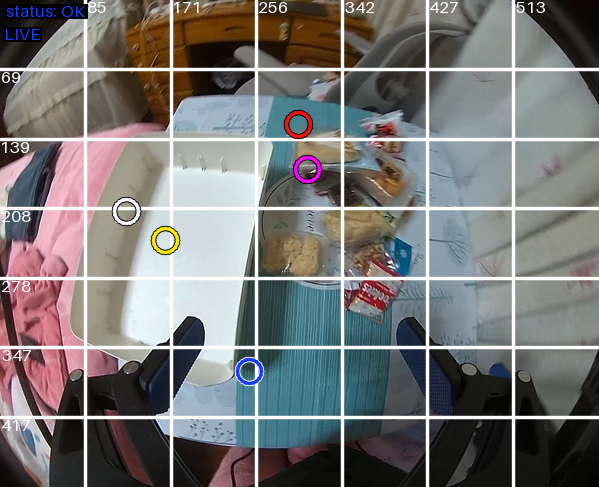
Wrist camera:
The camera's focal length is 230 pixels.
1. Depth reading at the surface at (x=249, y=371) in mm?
284 millimetres
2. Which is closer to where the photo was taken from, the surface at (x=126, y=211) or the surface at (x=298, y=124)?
The surface at (x=126, y=211)
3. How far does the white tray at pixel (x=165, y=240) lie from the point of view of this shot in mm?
315 millimetres
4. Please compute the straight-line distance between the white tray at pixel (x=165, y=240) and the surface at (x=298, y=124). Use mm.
323 millimetres
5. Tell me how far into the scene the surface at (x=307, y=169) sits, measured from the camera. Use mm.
336 millimetres
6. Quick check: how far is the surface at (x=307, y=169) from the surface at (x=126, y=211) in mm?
310 millimetres
